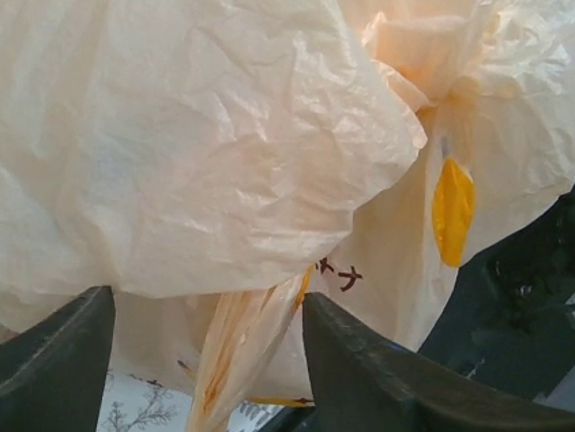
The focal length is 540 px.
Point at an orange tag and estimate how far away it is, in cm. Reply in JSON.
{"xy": [454, 192], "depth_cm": 15.1}
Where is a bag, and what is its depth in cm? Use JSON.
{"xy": [209, 111], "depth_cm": 12.6}
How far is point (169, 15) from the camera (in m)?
0.12
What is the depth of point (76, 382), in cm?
11.0
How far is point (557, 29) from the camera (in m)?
0.14
